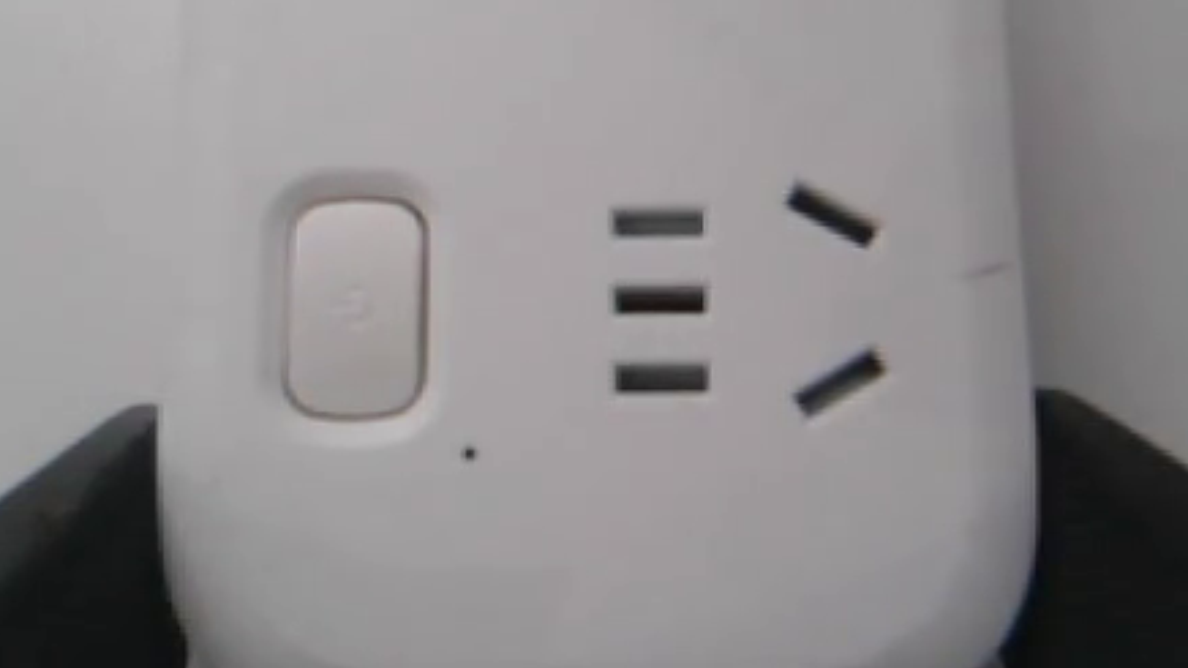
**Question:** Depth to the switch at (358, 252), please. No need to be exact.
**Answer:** about 0.11 m

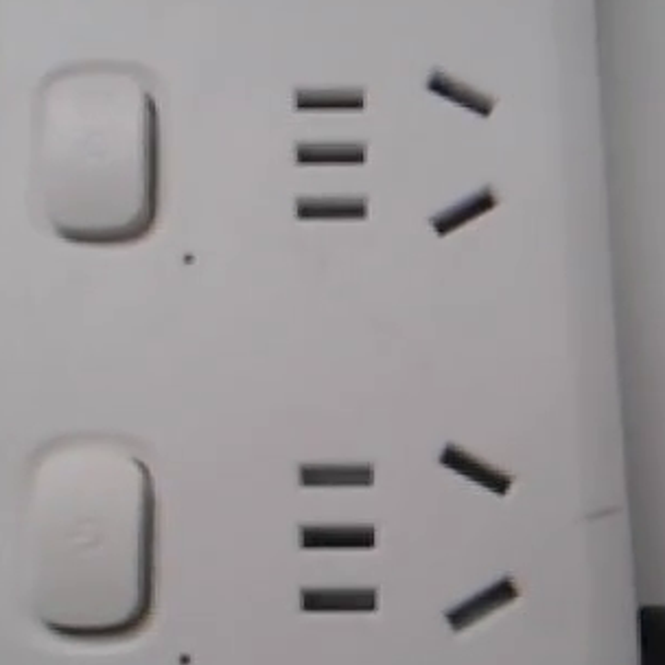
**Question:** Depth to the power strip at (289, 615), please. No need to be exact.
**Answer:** about 0.11 m

